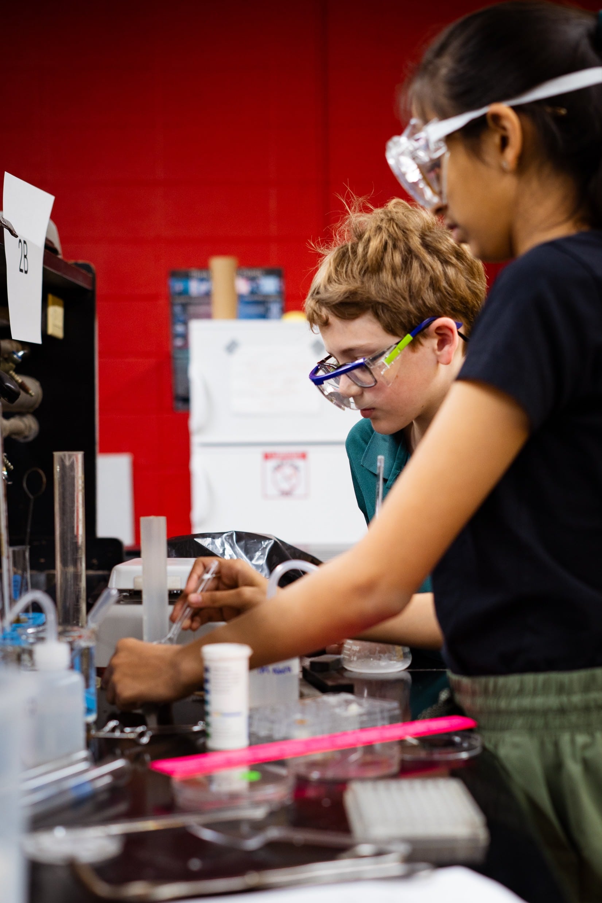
Next: overall length of the blue framed safety glasses. (in feet) Format: JSON
Answer: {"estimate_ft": 0.6}
longest dimension the petri dish seen at (236, 788)
(in feet) Format: JSON
Answer: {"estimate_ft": 0.3}
Camera distance of the petri dish seen at (236, 788) (feet)? Format: JSON
Answer: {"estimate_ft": 3.4}
Farther one, the metal tongs seen at (143, 731) or the blue framed safety glasses? Format: JSON
Answer: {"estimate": "blue framed safety glasses"}
